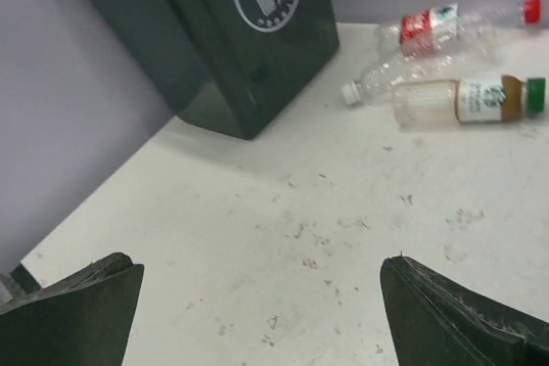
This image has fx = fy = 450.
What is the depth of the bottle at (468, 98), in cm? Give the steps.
Actual size ≈ 5.2 cm
Endpoints: (468, 79), (470, 123)
Size in pixels = √((470 − 468)² + (123 − 79)²) = 44 px
Distance from the camera = focal length × actual size ÷ size in pixels = 450 × 5.2 ÷ 44 = 53.2 cm
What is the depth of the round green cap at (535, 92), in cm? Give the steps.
Actual size ≈ 3.9 cm
Endpoints: (534, 114), (536, 78)
Size in pixels = √((536 − 534)² + (114 − 78)²) = 36 px
Distance from the camera = focal length × actual size ÷ size in pixels = 450 × 3.9 ÷ 36 = 48.8 cm
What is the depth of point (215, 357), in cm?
47.2
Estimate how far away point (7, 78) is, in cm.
67.5
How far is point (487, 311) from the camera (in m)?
0.093
